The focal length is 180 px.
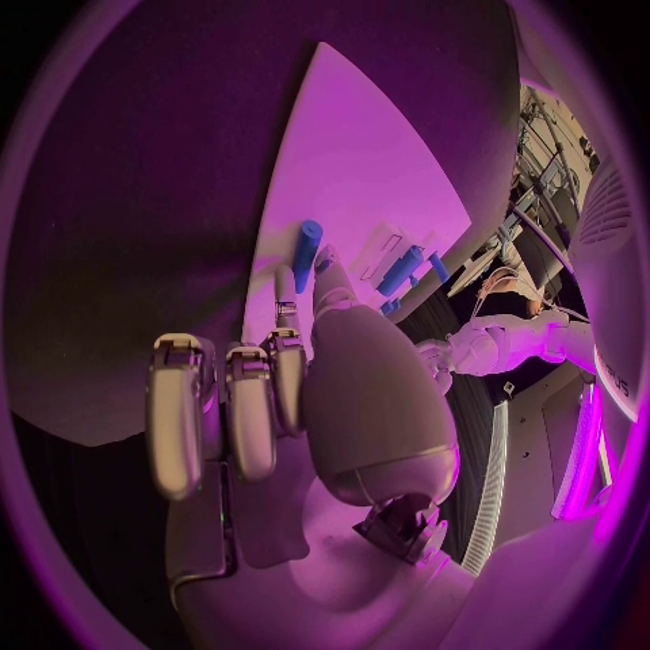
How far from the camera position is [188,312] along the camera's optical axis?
118 mm

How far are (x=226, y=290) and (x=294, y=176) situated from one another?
0.269ft

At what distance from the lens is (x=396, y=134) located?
0.086 metres

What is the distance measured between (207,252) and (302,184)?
0.210 feet

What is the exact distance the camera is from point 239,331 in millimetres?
175

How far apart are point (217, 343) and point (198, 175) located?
141 millimetres

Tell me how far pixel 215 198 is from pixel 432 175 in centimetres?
17.5

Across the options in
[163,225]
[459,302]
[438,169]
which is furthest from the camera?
[459,302]

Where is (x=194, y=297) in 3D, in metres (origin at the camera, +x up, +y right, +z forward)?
(0.015, -0.090, 0.112)

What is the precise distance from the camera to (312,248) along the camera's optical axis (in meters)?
0.111

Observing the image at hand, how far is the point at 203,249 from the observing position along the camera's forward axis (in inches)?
3.59

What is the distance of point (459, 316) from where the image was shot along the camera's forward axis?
5.987 feet

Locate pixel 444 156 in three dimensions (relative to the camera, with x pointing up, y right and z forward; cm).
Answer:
(12.1, 11.3, 11.5)

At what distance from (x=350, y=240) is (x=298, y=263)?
0.057 m

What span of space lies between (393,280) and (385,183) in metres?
0.102

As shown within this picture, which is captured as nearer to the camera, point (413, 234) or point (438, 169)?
point (438, 169)

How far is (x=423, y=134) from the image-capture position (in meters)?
0.092

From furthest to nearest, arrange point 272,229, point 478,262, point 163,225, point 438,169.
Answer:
point 478,262 → point 438,169 → point 272,229 → point 163,225

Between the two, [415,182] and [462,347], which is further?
[462,347]

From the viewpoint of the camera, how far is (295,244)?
0.123 meters

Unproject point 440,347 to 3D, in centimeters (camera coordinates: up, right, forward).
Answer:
(-4.5, 28.5, 37.5)

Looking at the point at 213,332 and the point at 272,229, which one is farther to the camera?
the point at 213,332

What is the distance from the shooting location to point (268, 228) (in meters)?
0.101
